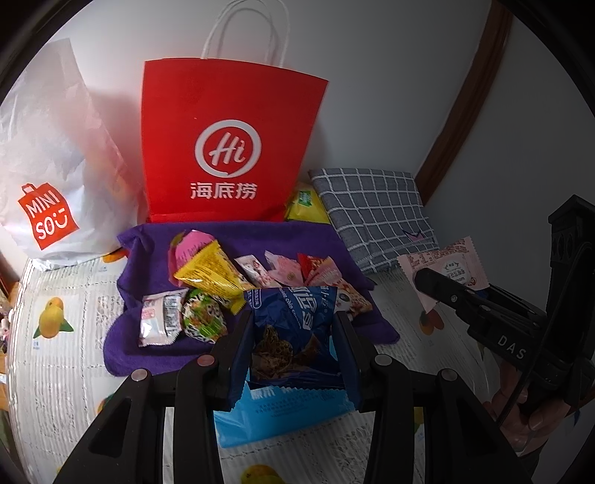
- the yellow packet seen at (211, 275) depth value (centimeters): 23.1
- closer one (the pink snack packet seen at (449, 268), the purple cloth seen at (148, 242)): pink snack packet
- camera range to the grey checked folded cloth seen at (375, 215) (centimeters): 46.5
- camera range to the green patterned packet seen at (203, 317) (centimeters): 21.2
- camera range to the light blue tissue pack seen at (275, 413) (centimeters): 16.5
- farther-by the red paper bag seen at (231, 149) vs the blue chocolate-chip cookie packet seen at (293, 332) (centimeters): 14.7
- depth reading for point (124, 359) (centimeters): 16.9
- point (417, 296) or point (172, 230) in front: point (172, 230)
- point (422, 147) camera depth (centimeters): 51.4
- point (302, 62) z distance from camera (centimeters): 27.6
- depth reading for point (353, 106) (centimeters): 37.3
